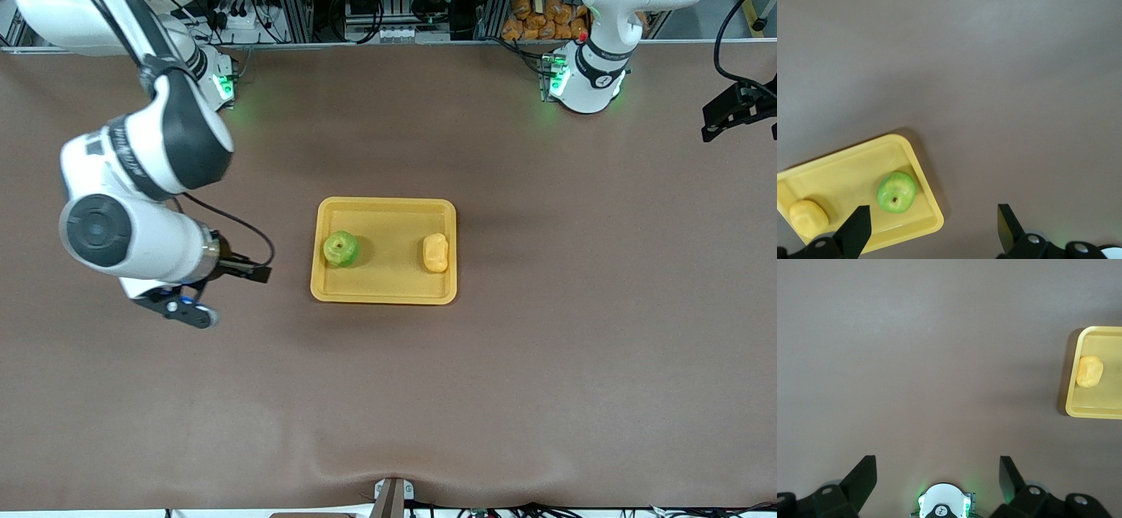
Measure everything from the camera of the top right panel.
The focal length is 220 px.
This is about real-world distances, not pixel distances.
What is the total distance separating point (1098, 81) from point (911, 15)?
382mm

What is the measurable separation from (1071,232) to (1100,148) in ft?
0.806

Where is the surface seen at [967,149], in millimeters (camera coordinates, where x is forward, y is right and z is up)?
(469, 39, -44)

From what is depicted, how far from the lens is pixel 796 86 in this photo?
408 mm

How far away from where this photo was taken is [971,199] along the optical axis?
20.30 inches

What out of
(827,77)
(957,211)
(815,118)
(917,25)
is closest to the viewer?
(917,25)

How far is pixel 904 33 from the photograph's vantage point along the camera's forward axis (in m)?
0.384

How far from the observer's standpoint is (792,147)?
0.451m

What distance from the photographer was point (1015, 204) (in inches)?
20.72

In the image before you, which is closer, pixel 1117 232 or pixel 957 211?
pixel 957 211

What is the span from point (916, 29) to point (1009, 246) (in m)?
0.369

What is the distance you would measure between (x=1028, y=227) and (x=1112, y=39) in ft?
1.507

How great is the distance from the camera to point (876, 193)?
490 mm

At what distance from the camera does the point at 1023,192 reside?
1.686ft

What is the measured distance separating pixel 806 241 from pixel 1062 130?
64.4 centimetres

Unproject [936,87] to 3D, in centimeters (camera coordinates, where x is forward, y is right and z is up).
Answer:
(42.0, -2.7, 8.1)

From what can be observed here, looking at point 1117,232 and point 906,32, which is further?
point 1117,232

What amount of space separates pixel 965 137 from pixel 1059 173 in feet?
0.791

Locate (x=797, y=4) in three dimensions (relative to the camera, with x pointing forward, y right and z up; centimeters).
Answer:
(36.2, -25.7, 21.0)

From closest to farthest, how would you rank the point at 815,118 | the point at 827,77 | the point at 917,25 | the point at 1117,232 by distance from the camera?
the point at 917,25 → the point at 827,77 → the point at 815,118 → the point at 1117,232

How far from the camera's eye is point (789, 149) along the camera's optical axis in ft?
1.482

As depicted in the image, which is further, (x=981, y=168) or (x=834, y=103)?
(x=981, y=168)

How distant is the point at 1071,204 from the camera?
53.4 cm
